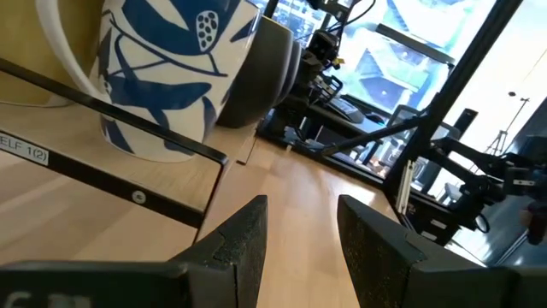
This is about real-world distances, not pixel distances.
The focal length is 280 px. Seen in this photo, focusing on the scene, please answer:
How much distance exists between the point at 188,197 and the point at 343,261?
1.089 ft

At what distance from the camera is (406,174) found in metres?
0.754

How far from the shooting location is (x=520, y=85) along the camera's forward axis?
9.629 ft

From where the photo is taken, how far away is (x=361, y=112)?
5.328 ft

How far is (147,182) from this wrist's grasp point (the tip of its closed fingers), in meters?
0.099

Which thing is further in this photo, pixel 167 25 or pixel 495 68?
pixel 495 68

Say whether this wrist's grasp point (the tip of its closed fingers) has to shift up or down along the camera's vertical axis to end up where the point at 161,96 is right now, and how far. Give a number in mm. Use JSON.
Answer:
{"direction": "up", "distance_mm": 53}

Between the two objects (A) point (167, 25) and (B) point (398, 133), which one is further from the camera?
(B) point (398, 133)

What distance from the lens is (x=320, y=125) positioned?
51.12 inches

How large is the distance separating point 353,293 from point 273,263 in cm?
11.7

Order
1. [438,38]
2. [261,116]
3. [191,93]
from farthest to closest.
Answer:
[438,38], [261,116], [191,93]

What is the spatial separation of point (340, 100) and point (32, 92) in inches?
56.19

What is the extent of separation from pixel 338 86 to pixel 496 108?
11.215ft

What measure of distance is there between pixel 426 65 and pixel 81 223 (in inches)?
158.80

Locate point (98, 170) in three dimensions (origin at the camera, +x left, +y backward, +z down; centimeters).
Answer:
(9.9, -15.3, 0.8)

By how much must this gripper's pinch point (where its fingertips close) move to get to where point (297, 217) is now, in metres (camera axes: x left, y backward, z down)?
(-0.026, -0.372, 0.086)

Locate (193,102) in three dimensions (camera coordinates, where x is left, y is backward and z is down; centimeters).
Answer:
(4.9, -16.5, -3.3)

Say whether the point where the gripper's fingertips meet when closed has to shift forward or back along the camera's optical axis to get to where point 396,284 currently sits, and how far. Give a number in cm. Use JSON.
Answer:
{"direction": "back", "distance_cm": 4.6}

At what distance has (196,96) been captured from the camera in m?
0.164

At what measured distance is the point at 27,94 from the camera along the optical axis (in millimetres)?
166

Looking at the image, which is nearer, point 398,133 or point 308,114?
point 398,133

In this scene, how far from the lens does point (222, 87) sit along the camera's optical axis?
6.91 inches

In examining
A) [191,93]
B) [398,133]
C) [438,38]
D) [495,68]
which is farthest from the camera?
[438,38]

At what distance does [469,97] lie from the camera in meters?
3.069

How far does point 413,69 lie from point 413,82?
0.526ft

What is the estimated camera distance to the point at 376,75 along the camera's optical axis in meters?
3.568

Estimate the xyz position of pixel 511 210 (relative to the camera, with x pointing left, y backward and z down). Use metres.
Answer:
(-2.226, -2.585, 0.509)
